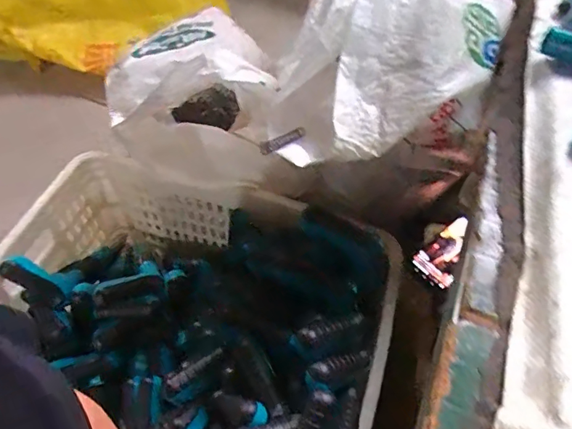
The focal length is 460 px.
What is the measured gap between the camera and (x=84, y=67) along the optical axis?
136.5 cm

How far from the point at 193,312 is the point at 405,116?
0.453 metres

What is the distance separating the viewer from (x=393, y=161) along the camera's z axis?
0.641 meters

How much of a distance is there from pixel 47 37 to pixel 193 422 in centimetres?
122.8

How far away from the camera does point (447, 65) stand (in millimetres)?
508

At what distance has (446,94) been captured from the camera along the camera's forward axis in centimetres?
49.4

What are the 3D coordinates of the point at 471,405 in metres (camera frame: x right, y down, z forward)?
(0.136, 0.140, 0.336)

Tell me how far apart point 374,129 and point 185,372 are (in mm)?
402

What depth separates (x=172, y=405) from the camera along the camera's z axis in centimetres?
60.9

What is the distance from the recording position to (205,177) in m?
0.792

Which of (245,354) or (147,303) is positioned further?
(147,303)

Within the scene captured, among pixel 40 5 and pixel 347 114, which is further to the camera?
pixel 40 5

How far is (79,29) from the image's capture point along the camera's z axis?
4.504 ft

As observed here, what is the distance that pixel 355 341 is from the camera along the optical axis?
598mm

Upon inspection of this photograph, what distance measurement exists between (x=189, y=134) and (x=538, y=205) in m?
0.528

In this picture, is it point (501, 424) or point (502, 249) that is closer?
point (501, 424)

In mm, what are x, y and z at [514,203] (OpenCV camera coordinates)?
(223, -11, 445)

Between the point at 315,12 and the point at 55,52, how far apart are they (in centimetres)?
110.7

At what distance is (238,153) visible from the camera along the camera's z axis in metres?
0.785

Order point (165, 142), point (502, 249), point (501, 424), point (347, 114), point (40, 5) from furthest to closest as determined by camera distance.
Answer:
1. point (40, 5)
2. point (165, 142)
3. point (347, 114)
4. point (502, 249)
5. point (501, 424)

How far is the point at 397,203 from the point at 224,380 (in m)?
0.372

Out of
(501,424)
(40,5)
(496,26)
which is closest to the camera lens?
(501,424)

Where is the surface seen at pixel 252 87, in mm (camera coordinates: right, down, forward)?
(-43, -161, 581)
